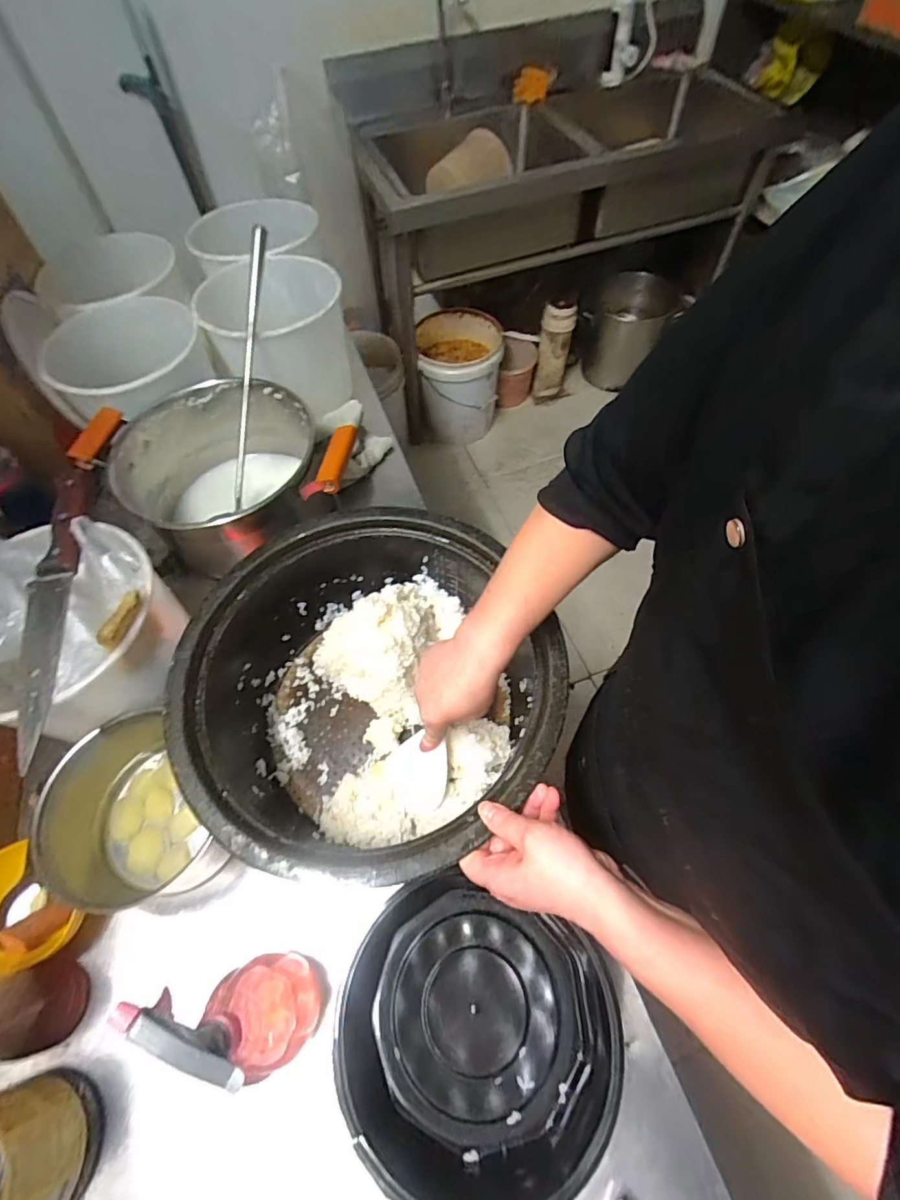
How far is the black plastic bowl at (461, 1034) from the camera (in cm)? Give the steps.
Opposite edges: (455, 868), (452, 1199)
Real size ≈ 28.0 cm
Apparent size = √((455 - 452)² + (1199 - 868)²) = 331 px
Focal length ≈ 510 px
Distance = focal length · real size / apparent size = 510 · 28.0 / 331 = 43.1 cm
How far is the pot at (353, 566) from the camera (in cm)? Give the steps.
Opposite edges: (165, 696), (568, 696)
Real size ≈ 41.9 cm
Apparent size = 568 - 165 = 403 px
Distance = focal length · real size / apparent size = 510 · 41.9 / 403 = 53.0 cm
